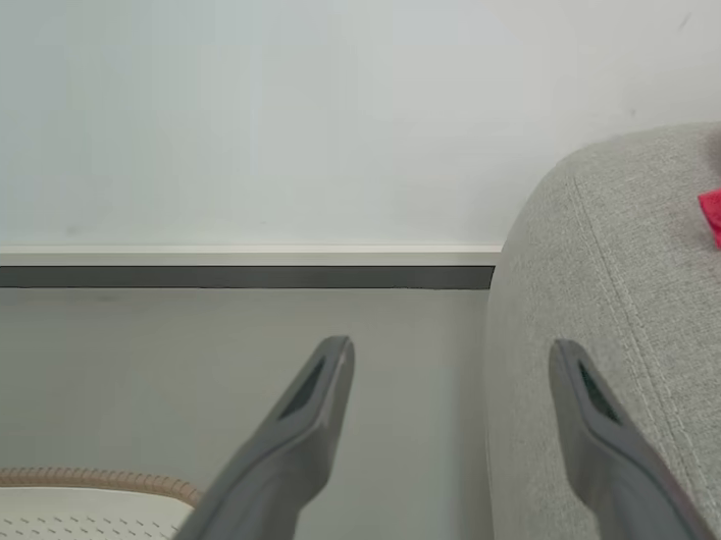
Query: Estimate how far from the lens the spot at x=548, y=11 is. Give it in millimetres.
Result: Somewhere near 469 mm.
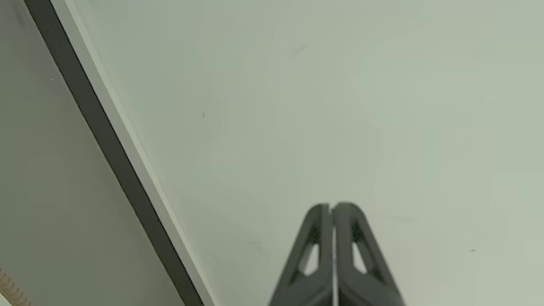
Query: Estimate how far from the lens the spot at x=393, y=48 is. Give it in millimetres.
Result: Somewhere near 605 mm.
